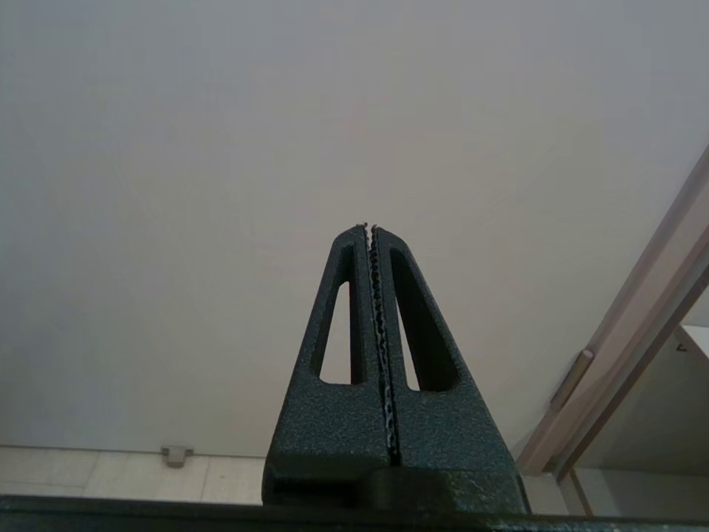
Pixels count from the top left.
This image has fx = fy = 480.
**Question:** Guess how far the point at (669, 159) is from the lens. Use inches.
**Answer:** approximately 19.9 inches

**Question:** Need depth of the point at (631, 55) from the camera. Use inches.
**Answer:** approximately 17.4 inches

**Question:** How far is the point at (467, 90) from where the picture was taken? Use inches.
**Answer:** approximately 17.9 inches

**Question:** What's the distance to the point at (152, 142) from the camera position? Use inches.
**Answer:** approximately 18.6 inches

